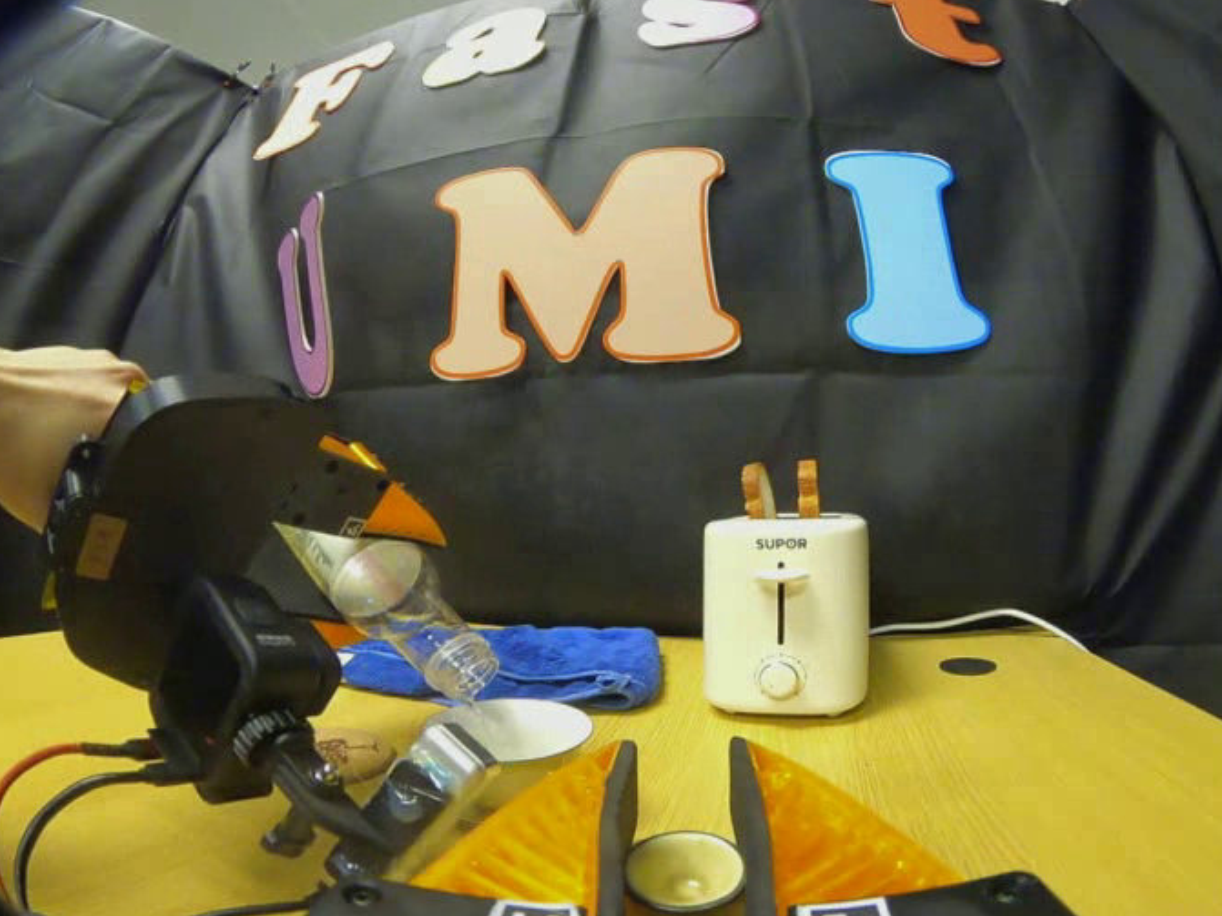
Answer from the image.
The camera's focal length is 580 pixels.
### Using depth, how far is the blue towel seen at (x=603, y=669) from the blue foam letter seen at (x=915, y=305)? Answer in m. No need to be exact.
0.53

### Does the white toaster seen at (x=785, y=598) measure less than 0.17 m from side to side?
Yes.

